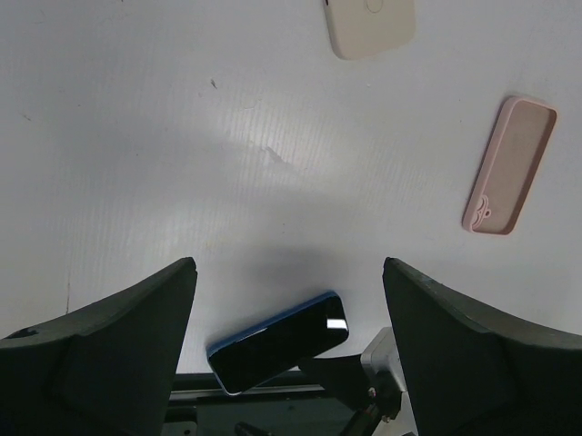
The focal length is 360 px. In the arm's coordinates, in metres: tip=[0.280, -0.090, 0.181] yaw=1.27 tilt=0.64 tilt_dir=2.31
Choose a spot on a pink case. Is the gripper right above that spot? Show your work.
Pink case: pixel (526, 122)
Where the gripper would land: (220, 181)
Offset right in the image ≈ 0.323 m
Offset up in the image ≈ 0.042 m
Image right, in the arm's axes = (cos(yaw), sin(yaw)) = (cos(1.27), sin(1.27)) = (0.296, 0.955)
Image up, in the arm's axes = (-sin(yaw), cos(yaw)) = (-0.955, 0.296)
Move = offset right × image right + offset up × image up = 0.323 × (0.296, 0.955) + 0.042 × (-0.955, 0.296) = (0.055, 0.321) m
Target = tip + move = (0.280, -0.090) + (0.055, 0.321) = (0.335, 0.231) m
Length of the move = √(0.055² + 0.321²) = 0.326 m
Lined up (within 0.02 m)? 0.326 ≥ 0.02, so no
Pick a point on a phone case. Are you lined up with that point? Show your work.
Phone case: pixel (366, 27)
Where the gripper would land: (220, 181)
Offset right in the image ≈ 0.123 m
Offset up in the image ≈ 0.120 m
Image right, in the arm's axes = (cos(yaw), sin(yaw)) = (cos(1.27), sin(1.27)) = (0.296, 0.955)
Image up, in the arm's axes = (-sin(yaw), cos(yaw)) = (-0.955, 0.296)
Move = offset right × image right + offset up × image up = 0.123 × (0.296, 0.955) + 0.120 × (-0.955, 0.296) = (-0.078, 0.153) m
Target = tip + move = (0.280, -0.090) + (-0.078, 0.153) = (0.202, 0.063) m
Length of the move = √((-0.078)² + 0.153²) = 0.172 m
Lined up (within 0.02 m)? 0.172 ≥ 0.02, so no
